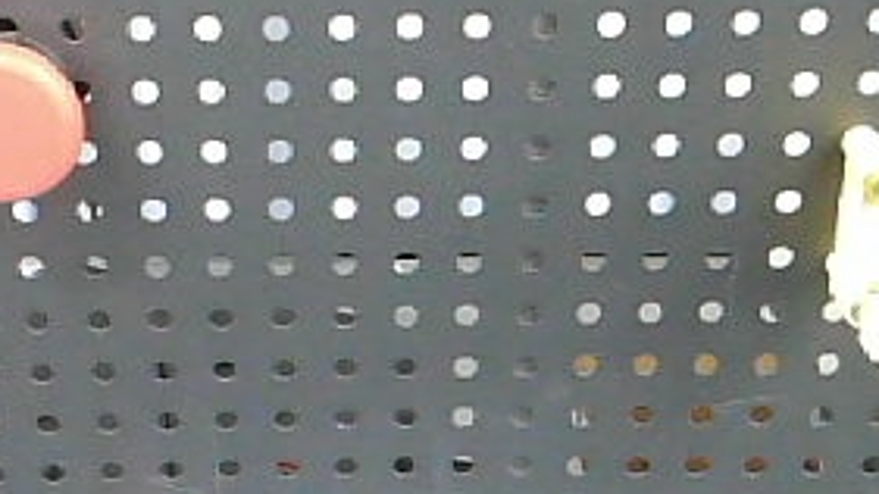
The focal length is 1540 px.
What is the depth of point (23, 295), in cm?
39.1
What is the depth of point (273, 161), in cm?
37.6
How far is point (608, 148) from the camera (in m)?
0.38
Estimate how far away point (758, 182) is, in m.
0.38
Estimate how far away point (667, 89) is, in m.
0.37
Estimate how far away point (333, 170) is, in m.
0.38
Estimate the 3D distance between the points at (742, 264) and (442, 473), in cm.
9.8
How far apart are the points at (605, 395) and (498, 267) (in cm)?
4.8
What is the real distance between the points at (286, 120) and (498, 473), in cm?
11.7
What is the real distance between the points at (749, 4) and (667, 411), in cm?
11.1
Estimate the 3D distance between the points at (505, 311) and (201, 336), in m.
0.08
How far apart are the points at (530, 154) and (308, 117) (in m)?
0.06
